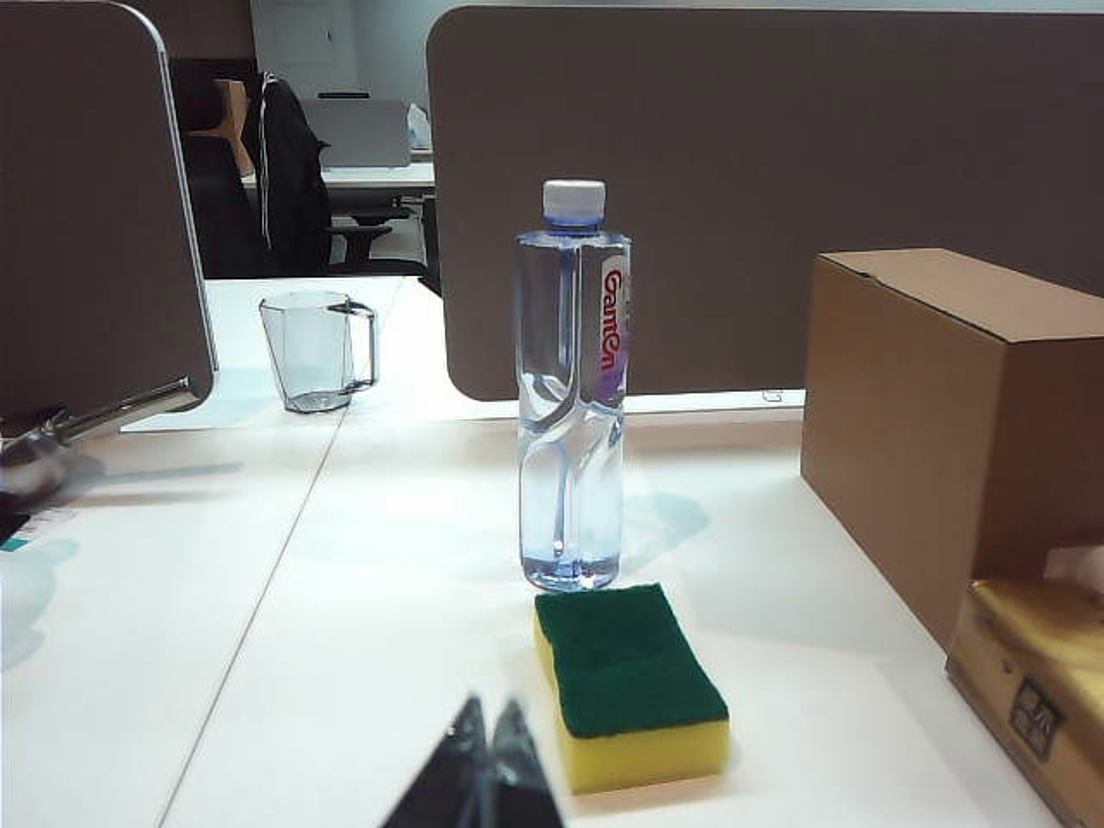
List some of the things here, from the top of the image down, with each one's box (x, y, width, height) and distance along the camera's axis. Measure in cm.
gray desk divider: [0, 2, 214, 414]; 62.8 cm
gray desk divider: [428, 7, 676, 391]; 65.6 cm
black office chair: [245, 74, 185, 202]; 289.4 cm
gray desk divider: [302, 98, 109, 69]; 403.4 cm
clear plastic water bottle: [516, 181, 115, 409]; 39.7 cm
brown cardboard box: [802, 250, 302, 397]; 38.6 cm
clear glass mug: [259, 292, 119, 120]; 72.3 cm
brown cardboard box: [947, 580, 157, 248]; 33.2 cm
green and yellow sponge: [535, 585, 195, 209]; 33.5 cm

